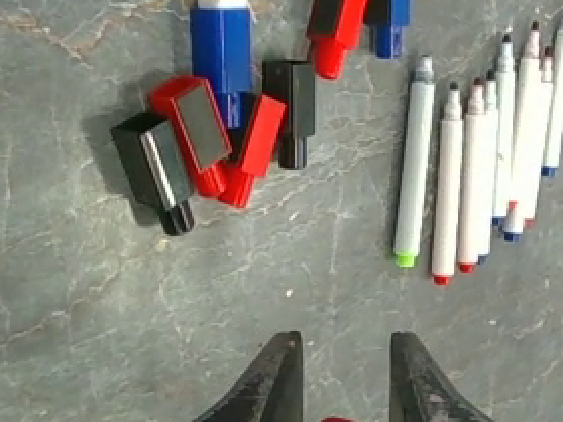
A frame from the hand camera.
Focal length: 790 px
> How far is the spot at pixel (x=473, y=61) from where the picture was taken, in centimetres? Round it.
33 centimetres
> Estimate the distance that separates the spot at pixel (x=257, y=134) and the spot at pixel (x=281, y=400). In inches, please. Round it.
5 inches
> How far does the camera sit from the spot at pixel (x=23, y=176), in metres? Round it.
0.20 metres
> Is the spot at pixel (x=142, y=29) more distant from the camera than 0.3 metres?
no
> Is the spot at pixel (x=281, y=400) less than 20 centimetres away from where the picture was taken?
yes
